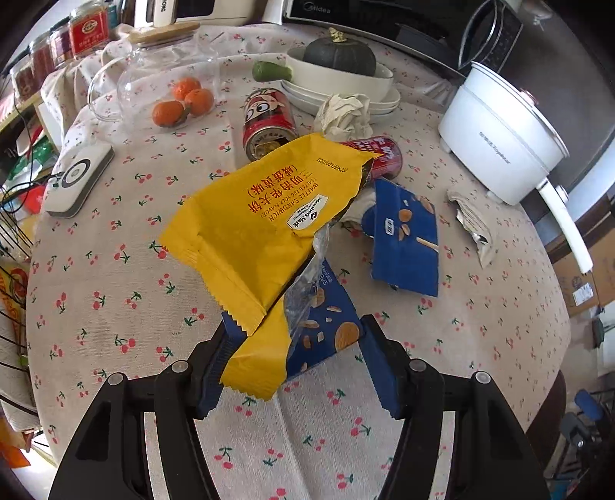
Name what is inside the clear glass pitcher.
Orange-red round fruits, possibly tomatoes
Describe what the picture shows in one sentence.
A black two-fingered gripper reaches over a table with a cherry-patterned cloth, where yellow and blue snack wrappers lie near drink cans, a glass pitcher, a white pot and a dark squash in a bowl.
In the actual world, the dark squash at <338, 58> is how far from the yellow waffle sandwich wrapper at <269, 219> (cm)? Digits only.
25.8
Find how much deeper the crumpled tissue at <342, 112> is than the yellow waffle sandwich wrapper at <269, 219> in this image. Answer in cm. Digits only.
9.1
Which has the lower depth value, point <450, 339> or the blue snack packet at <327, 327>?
blue snack packet at <327, 327>
